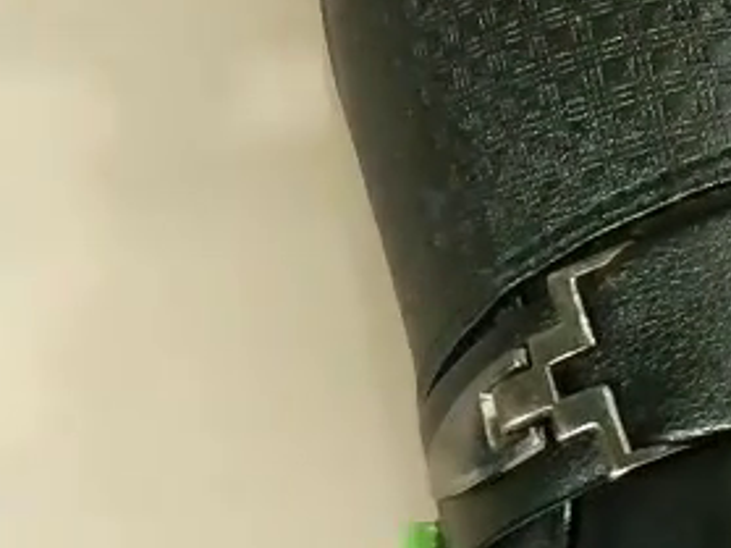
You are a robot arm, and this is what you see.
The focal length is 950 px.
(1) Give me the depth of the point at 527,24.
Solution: 10.6 centimeters
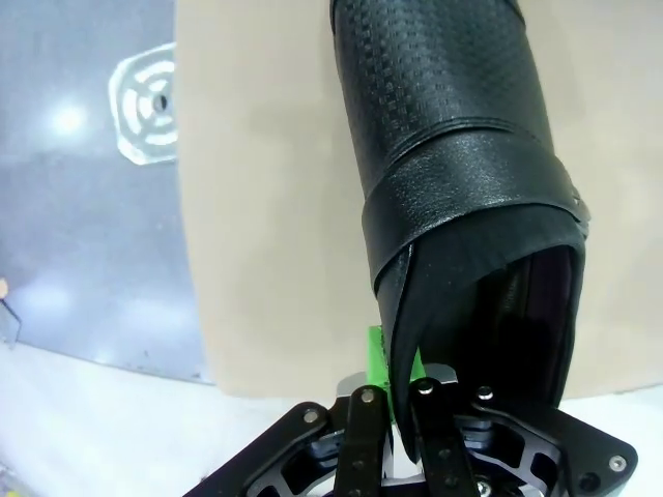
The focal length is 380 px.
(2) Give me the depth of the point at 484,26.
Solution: 10.6 centimeters
